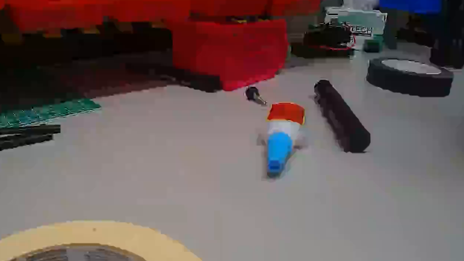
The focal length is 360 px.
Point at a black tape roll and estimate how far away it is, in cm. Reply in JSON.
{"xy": [395, 75], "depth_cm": 42.8}
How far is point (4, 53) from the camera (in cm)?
54.3
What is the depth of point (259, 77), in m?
0.463
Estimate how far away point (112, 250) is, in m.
0.148
